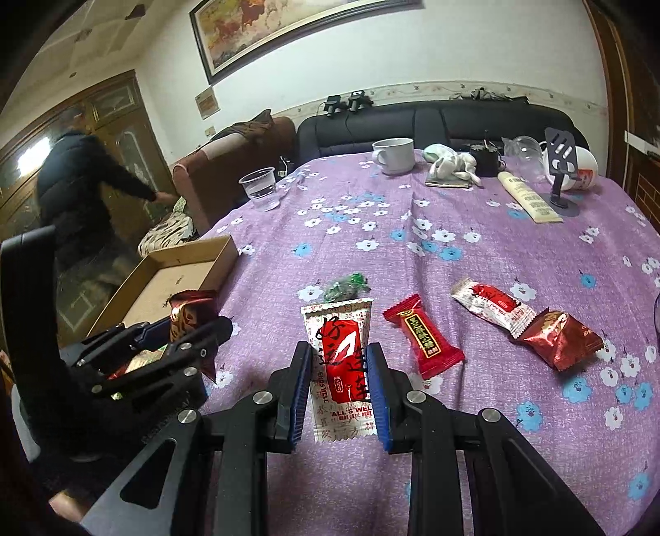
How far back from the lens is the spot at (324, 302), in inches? 9.7 inches
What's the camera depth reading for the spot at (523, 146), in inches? 13.2 inches
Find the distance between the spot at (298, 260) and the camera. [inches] 12.4 inches
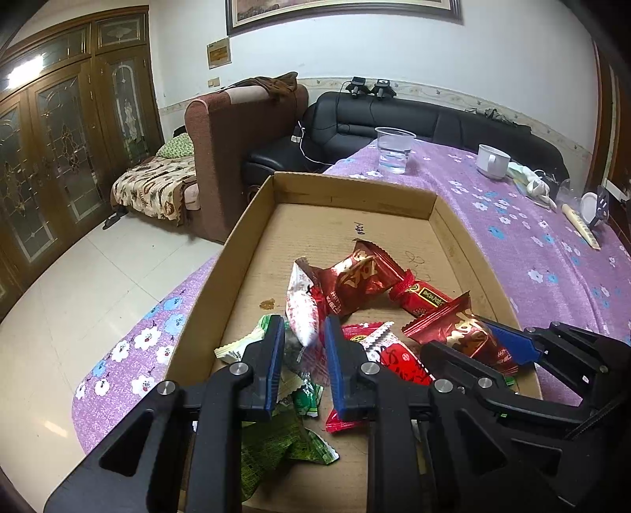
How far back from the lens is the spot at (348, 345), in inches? 3.6 inches
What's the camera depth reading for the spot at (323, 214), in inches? 10.6 inches
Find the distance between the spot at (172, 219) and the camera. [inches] 58.7 inches
